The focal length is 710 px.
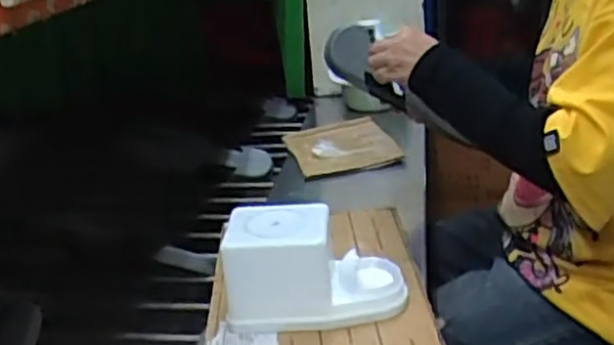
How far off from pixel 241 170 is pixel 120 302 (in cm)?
45.9

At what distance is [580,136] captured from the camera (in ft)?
2.357

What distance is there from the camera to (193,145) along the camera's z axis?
1334mm

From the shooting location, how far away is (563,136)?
0.736 m

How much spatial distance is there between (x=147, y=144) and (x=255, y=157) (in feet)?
0.657

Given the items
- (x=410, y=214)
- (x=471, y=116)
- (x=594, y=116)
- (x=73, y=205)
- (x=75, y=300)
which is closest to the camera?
(x=594, y=116)

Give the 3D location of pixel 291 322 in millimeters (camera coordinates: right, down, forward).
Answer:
(-16, 158, 755)

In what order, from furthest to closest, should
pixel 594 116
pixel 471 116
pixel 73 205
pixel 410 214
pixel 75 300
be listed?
pixel 73 205 → pixel 410 214 → pixel 75 300 → pixel 471 116 → pixel 594 116

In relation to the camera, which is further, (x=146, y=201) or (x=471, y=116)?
(x=146, y=201)

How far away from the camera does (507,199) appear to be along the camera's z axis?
104.6 centimetres

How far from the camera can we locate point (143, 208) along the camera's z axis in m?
1.201

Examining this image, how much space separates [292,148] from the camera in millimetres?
1287

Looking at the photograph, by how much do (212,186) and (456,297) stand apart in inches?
20.13

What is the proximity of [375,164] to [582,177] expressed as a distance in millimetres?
491

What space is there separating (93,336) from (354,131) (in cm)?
66.5

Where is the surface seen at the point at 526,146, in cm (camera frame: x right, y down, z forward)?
(25.4, -3.1, 82.7)

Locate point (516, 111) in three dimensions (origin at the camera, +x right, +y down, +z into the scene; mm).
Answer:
(237, -69, 806)

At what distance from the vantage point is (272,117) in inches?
63.85

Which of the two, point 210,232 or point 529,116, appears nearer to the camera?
point 529,116

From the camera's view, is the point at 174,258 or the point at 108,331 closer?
the point at 108,331

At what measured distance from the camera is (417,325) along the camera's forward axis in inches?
29.55

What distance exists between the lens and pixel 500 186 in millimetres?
1856

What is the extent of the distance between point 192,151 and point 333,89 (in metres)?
0.441
